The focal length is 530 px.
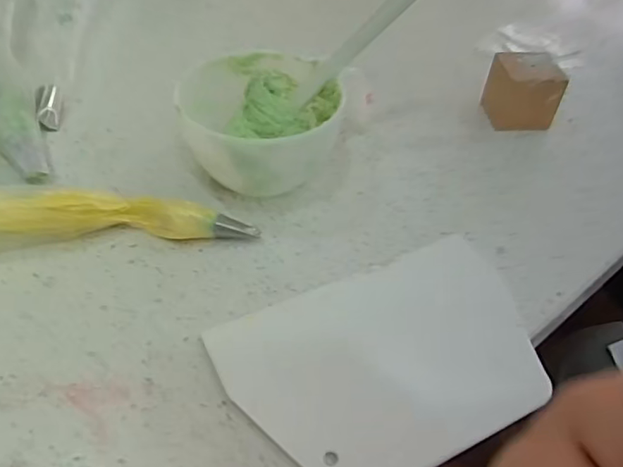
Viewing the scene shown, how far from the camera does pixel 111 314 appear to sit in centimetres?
32.4

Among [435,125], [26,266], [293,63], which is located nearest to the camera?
[26,266]

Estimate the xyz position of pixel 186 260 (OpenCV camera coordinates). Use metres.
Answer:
(-0.085, 0.018, 0.358)

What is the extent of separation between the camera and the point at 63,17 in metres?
0.536

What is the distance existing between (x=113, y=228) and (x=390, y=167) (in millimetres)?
222

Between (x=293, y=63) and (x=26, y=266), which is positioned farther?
(x=293, y=63)

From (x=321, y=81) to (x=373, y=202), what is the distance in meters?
0.102

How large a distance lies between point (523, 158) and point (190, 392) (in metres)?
0.338

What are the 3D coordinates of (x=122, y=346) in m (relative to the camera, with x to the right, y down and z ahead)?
(-0.111, 0.066, 0.309)

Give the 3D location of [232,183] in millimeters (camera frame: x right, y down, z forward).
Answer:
(-56, -35, 376)

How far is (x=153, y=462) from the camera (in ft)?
0.861

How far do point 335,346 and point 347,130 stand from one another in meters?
0.235

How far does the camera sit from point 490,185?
43.1 centimetres

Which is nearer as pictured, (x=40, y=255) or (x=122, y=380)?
(x=122, y=380)

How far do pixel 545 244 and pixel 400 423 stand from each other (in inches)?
7.55

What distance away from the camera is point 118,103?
19.44 inches

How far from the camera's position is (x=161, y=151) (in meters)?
0.444

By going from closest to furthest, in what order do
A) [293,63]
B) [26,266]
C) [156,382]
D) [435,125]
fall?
1. [156,382]
2. [26,266]
3. [293,63]
4. [435,125]

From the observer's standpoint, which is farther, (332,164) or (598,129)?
(598,129)

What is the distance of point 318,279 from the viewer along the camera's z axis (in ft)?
1.146

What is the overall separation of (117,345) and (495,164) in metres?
0.329

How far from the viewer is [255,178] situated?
358 mm

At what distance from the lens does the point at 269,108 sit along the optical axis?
1.309 feet
